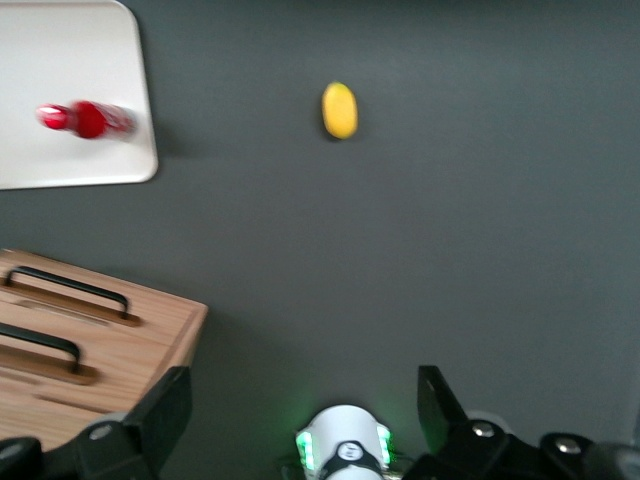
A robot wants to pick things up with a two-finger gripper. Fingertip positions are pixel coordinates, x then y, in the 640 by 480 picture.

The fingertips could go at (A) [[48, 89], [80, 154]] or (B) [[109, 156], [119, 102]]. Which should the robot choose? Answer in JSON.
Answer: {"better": "A", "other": "misses"}

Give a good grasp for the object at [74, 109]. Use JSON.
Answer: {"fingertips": [[71, 147], [77, 91]]}

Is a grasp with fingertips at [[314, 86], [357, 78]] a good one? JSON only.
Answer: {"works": false, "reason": "slips"}

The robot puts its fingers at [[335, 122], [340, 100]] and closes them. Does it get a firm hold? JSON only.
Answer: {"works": false, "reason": "too_narrow"}

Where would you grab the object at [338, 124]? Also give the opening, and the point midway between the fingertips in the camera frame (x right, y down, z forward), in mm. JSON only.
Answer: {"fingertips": [[316, 113], [359, 111]], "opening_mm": 70, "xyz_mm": [22, -207, 623]}

